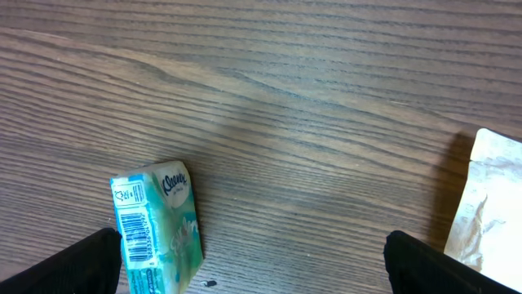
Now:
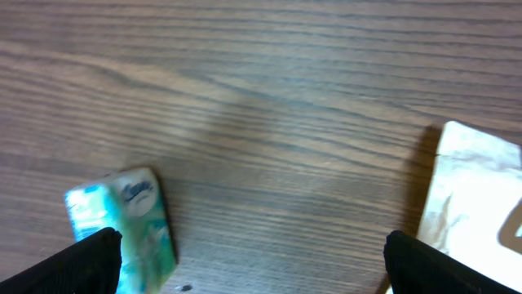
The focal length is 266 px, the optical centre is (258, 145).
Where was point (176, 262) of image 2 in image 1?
[203, 257]
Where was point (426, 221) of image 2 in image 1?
[457, 226]
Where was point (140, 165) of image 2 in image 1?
[174, 158]
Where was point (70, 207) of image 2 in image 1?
[114, 194]
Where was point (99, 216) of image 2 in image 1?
[142, 205]
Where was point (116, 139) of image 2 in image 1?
[150, 132]
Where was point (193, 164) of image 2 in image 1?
[225, 160]
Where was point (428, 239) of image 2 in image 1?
[458, 244]
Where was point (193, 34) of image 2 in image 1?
[231, 34]
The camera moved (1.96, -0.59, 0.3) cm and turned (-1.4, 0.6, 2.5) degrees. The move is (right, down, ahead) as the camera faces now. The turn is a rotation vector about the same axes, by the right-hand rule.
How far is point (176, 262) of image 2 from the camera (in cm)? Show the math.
Same point in image 1: (203, 257)
Lens distortion: small
With the camera's turn undone = (203, 257) rotated by (1.4, -0.6, -2.5) degrees = (205, 252)
Shift in x = 205 - 176 = 29 px
Pixels from centre = 205 - 258 = -53 px
Depth = (focal length * move right - pixels from centre * move ahead) / shift = (266 * 1.96 - (-53) * 0.3) / 29 = (521.36 - (-15.9)) / 29 = 537.26 / 29 = 18.5 cm
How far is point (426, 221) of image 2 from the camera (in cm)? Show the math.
Same point in image 1: (457, 226)
Lens distortion: small
With the camera's turn undone = (457, 226) rotated by (1.4, -0.6, -2.5) degrees = (455, 210)
Shift in x = 455 - 426 = 29 px
Pixels from centre = 455 - 258 = 197 px
Depth = (focal length * move right - pixels from centre * move ahead) / shift = (266 * 1.96 - 197 * 0.3) / 29 = (521.36 - 59.1) / 29 = 462.26 / 29 = 15.9 cm
